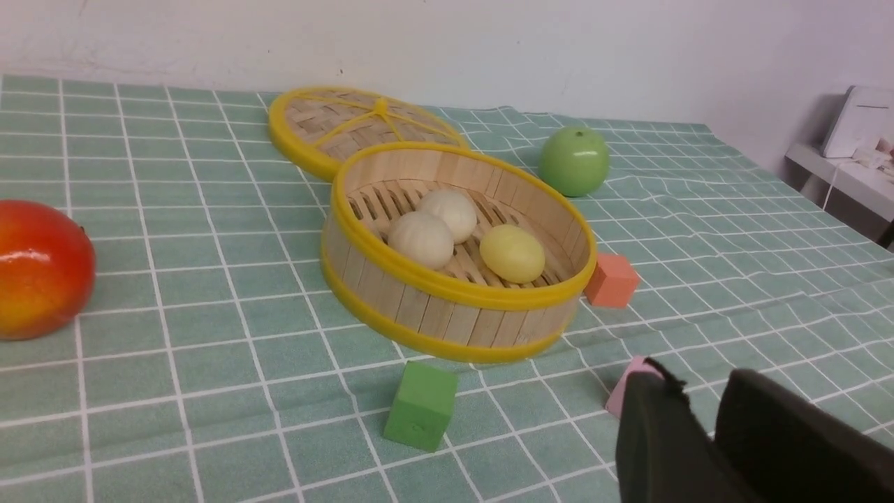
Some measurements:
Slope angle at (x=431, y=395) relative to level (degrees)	1°
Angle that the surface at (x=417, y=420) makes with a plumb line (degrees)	1°
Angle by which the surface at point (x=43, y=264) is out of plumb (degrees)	36°
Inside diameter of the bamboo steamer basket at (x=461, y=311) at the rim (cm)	21 centimetres
